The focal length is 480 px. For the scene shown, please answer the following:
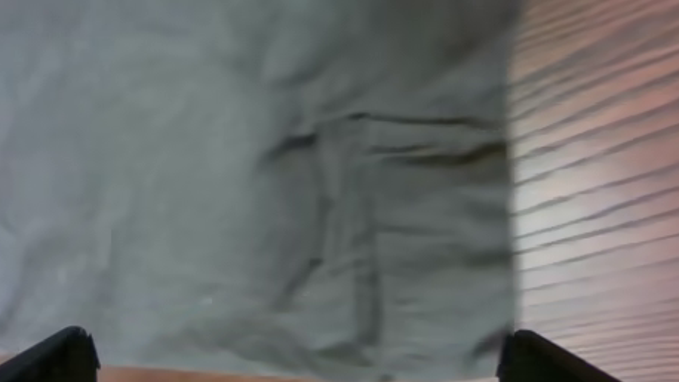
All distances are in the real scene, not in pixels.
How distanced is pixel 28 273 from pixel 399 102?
0.721 feet

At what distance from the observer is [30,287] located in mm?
254

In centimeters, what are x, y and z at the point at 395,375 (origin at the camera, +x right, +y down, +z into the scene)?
(2.5, 8.6, 23.0)

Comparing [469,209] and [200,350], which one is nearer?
[469,209]

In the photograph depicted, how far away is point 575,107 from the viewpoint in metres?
0.161

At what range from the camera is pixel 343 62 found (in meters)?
0.167

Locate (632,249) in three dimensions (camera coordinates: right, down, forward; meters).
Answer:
(0.104, 0.021, 0.181)

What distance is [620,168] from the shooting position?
16.7 cm

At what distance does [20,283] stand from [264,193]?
0.545ft

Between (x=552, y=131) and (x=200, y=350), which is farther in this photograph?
(x=200, y=350)

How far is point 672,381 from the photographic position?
0.205 m

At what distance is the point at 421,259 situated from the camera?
0.198 m

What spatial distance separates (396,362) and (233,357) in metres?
0.082

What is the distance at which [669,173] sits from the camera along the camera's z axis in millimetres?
166

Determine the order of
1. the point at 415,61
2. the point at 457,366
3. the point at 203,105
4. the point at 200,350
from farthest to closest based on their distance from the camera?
the point at 200,350 → the point at 457,366 → the point at 203,105 → the point at 415,61

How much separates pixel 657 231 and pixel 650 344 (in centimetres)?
5.2

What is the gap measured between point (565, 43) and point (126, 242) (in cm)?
19.9

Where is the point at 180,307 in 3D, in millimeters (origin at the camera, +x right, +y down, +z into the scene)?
(-80, 58, 236)

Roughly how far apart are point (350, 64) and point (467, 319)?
11.7 centimetres

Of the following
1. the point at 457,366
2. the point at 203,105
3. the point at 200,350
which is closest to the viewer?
the point at 203,105

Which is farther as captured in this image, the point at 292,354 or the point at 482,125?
the point at 292,354

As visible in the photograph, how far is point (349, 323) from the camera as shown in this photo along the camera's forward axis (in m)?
0.220

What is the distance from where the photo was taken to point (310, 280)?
214mm
